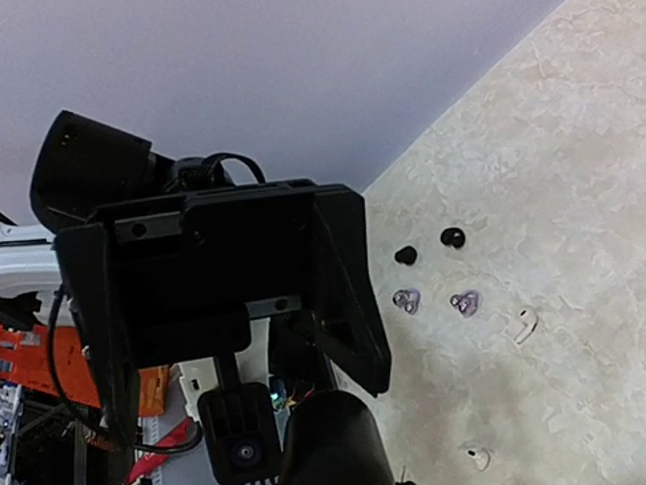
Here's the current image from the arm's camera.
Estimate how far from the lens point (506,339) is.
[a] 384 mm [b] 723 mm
[a] 384 mm
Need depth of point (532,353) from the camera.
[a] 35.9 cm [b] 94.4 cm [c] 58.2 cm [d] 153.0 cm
[a] 35.9 cm
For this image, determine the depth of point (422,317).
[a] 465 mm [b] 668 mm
[a] 465 mm
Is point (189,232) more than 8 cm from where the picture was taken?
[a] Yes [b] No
[a] Yes
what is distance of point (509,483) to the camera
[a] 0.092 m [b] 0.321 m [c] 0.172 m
[b] 0.321 m
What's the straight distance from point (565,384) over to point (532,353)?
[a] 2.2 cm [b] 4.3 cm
[b] 4.3 cm
